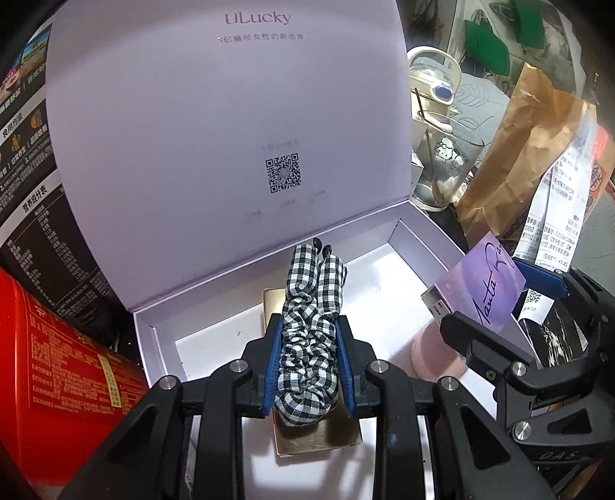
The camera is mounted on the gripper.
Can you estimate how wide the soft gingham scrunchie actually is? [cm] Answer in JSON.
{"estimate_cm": 2.5}
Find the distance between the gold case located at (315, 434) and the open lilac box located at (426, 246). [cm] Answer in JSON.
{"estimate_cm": 16.3}
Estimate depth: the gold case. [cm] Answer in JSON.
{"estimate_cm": 9.5}
